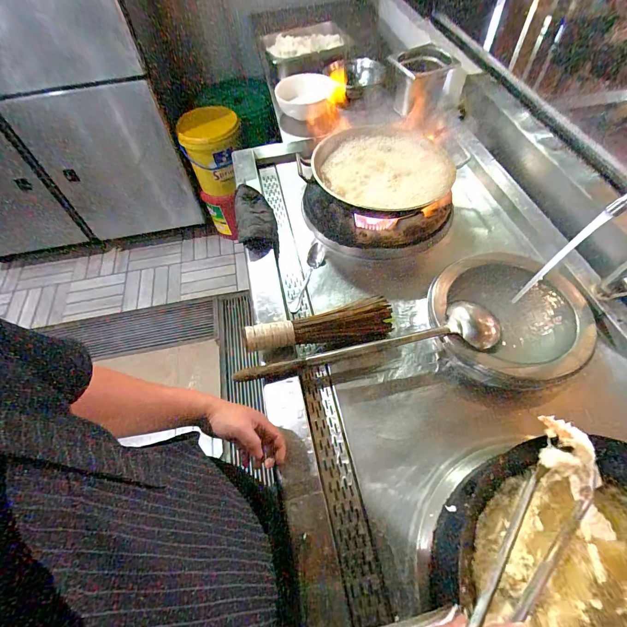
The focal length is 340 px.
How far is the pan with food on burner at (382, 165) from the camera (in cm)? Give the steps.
Edge pixels: (311, 159), (455, 179)
Actual size across the line of sight ≈ 37.5 cm
Size in pixels = √((455 − 311)² + (179 − 159)²) = 145 px
Depth = focal length × actual size ÷ size in pixels = 340 × 37.5 ÷ 145 = 87.9 cm
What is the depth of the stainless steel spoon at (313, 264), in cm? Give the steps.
Edge pixels: (321, 243), (295, 314)
Actual size across the line of sight ≈ 17.8 cm
Size in pixels = √((321 − 295)² + (314 − 243)²) = 76 px
Depth = focal length × actual size ÷ size in pixels = 340 × 17.8 ÷ 76 = 79.6 cm
